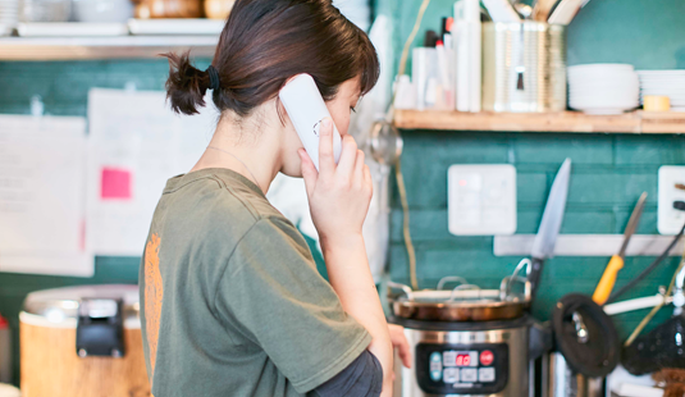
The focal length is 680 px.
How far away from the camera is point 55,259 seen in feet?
6.08

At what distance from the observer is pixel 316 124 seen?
80 centimetres

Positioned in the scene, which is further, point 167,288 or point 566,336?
point 566,336

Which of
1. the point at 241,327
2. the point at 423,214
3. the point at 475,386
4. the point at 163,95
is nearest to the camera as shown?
the point at 241,327

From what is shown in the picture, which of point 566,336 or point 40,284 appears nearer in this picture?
point 566,336

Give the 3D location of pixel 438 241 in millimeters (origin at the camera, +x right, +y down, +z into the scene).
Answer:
(228, 102, 1612)

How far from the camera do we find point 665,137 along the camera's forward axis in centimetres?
166

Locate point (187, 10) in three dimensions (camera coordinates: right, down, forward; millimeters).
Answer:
(-382, -462, 1659)

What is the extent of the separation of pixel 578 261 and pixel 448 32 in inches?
25.1

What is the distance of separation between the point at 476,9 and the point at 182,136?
34.2 inches

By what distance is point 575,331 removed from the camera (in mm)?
1448

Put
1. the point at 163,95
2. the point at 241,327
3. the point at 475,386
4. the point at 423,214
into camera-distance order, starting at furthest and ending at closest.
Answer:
1. the point at 163,95
2. the point at 423,214
3. the point at 475,386
4. the point at 241,327

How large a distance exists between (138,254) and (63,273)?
21 centimetres

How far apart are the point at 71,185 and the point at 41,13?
1.51 ft

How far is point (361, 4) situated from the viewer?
190 cm

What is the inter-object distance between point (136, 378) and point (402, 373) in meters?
0.61

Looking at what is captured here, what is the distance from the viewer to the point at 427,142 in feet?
5.25

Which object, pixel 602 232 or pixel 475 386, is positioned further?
pixel 602 232

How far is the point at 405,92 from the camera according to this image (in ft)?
4.88

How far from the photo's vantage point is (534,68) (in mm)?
1488

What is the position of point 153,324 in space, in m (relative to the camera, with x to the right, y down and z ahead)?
(-0.24, 0.16, 0.86)

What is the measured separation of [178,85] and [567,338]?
99 centimetres

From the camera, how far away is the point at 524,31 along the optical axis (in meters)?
1.48
